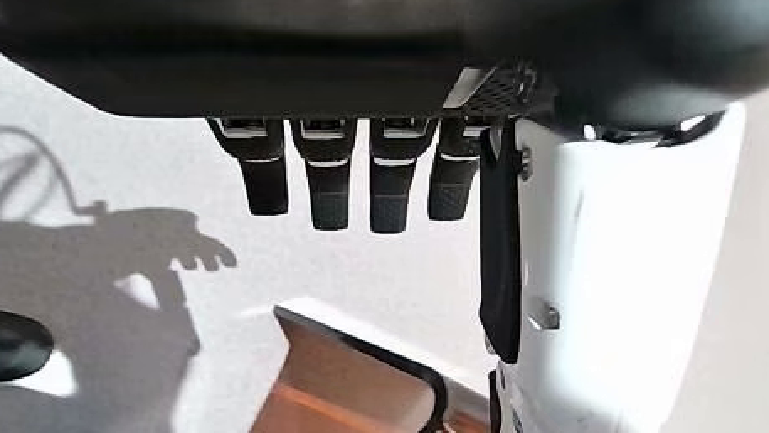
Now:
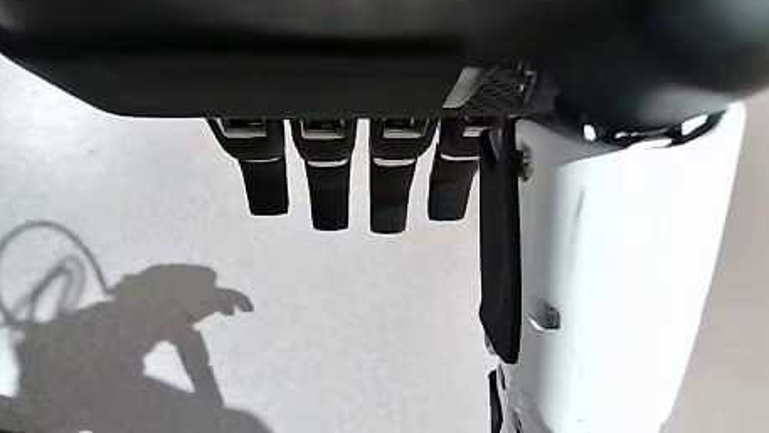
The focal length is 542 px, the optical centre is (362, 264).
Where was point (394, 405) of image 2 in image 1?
[324, 258]
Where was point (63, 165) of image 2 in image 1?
out of view
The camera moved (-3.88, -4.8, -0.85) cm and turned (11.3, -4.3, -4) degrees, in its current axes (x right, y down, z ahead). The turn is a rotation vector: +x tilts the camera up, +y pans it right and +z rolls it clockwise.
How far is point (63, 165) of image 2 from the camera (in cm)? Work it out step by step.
Same point in image 1: out of view, so can't triangulate
Depth ≈ 55.1 cm
